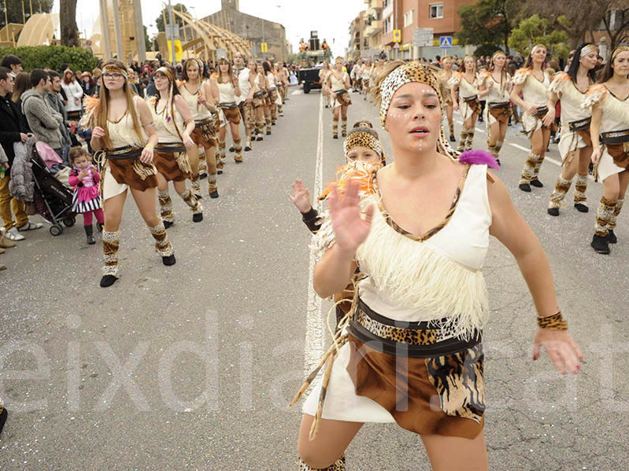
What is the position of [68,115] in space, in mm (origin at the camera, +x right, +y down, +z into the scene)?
(-6053, -2950, 13124)

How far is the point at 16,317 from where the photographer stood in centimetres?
499

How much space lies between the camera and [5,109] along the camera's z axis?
280 inches

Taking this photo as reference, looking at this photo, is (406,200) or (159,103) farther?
(159,103)

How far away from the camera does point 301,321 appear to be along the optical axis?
4.62 metres

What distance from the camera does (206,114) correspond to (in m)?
9.43

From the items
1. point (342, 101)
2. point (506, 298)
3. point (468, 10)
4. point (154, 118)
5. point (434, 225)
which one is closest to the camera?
point (434, 225)

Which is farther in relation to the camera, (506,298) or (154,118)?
(154,118)

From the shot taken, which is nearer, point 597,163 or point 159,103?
point 597,163

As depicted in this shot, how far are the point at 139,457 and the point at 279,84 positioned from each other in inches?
936

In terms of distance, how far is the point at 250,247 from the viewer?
6.67 metres

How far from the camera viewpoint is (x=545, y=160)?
11361mm

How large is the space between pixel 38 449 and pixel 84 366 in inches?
36.8

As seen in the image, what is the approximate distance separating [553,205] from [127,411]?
6.13 metres

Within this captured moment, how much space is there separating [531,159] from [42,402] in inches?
301

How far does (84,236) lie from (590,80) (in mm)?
7165

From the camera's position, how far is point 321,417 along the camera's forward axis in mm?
2033

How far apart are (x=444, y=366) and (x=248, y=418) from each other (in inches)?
69.4

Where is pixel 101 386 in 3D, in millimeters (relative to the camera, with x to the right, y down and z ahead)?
(-1510, 1070, 3771)

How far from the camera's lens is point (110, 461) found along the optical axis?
119 inches

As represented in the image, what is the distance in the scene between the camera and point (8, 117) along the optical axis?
721cm

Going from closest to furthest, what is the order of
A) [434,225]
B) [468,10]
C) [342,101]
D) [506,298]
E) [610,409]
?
[434,225] < [610,409] < [506,298] < [342,101] < [468,10]

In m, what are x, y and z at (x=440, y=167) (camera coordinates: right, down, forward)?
(0.48, -0.26, 2.06)
